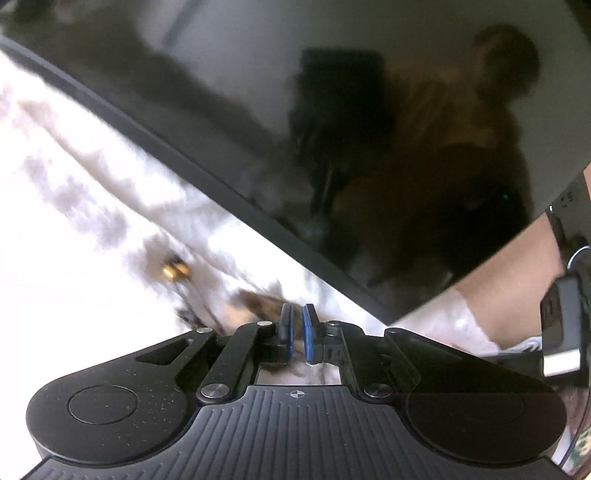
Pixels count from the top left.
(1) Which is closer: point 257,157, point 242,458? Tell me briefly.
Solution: The nearer one is point 242,458.
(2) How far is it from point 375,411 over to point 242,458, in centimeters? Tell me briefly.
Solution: Just about 3.1 centimeters.
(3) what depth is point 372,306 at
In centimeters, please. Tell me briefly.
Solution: 24.0 centimeters from the camera.
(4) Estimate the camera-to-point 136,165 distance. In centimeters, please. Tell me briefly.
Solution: Close to 20.5 centimeters.
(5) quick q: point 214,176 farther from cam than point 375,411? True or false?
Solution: True
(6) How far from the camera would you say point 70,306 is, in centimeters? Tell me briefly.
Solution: The camera is 13.0 centimeters from point 70,306.
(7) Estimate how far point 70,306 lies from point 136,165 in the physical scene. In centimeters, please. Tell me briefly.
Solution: I'd say 13.3 centimeters.
